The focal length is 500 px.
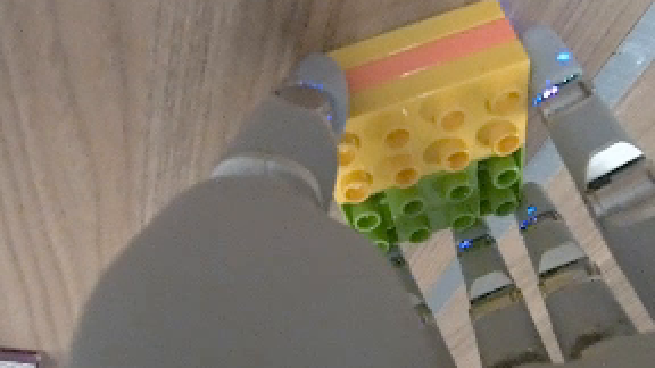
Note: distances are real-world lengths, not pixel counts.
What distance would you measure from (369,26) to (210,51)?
4.7 centimetres

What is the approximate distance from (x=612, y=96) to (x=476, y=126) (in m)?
0.086

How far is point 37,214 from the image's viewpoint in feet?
0.621

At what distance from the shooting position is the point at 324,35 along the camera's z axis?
0.154 m

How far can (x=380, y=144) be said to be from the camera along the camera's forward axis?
5.61 inches

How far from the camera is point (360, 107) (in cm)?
13.9

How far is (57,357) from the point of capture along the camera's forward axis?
262 mm

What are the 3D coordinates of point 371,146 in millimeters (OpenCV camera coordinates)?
(13, -9, 143)

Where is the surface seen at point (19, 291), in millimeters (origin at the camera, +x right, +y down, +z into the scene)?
(-124, 42, 218)

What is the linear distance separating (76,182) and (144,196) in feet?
0.070

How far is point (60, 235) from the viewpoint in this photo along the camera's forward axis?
199 millimetres

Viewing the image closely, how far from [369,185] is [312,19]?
0.152ft

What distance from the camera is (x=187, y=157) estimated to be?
181 millimetres

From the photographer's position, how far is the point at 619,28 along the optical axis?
0.167m

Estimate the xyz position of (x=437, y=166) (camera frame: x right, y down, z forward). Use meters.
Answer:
(0.033, -0.004, 0.147)

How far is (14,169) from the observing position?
174mm

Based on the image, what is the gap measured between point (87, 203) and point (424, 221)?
11.8 centimetres

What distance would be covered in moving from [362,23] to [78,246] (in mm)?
135
